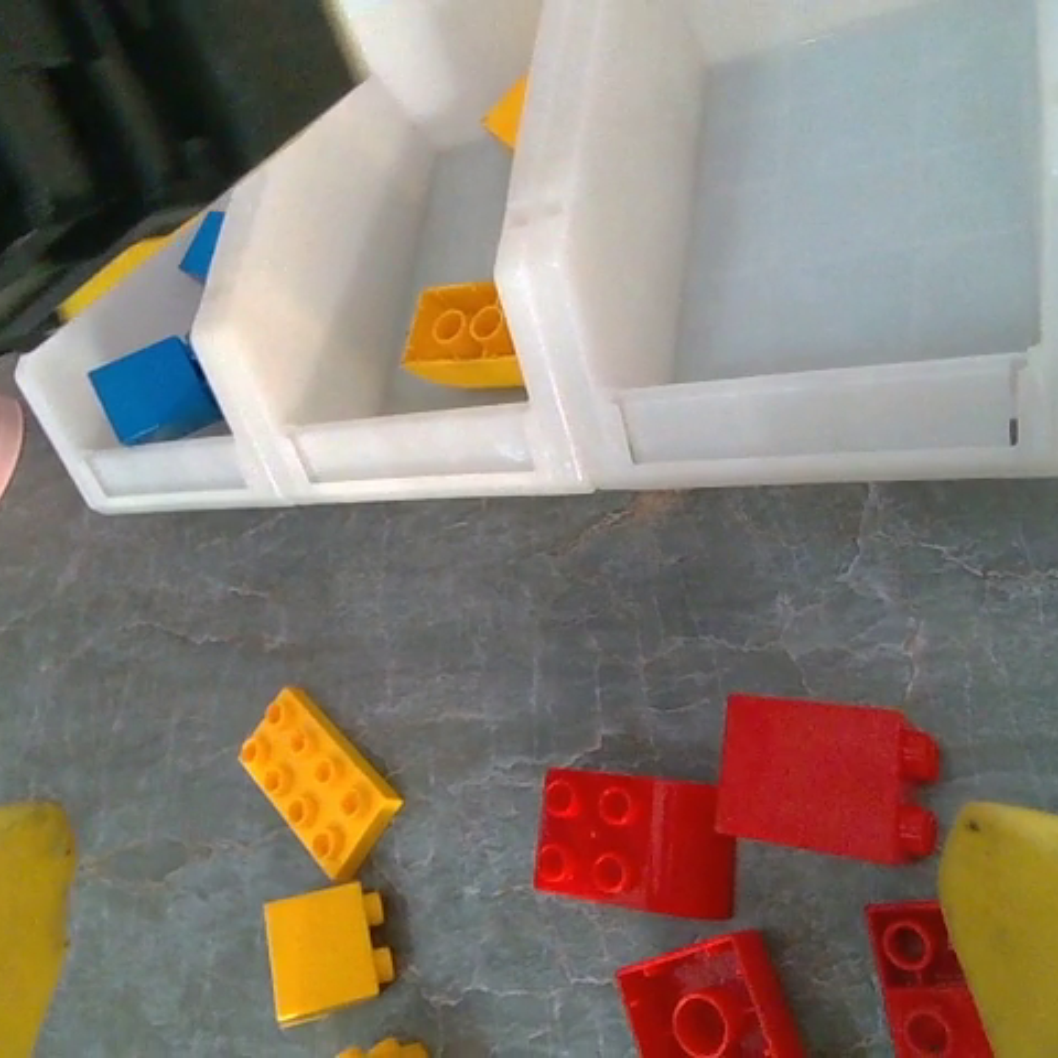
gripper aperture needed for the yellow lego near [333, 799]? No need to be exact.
33 mm
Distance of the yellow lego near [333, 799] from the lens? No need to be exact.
281 mm
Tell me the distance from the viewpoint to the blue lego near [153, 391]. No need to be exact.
344 mm
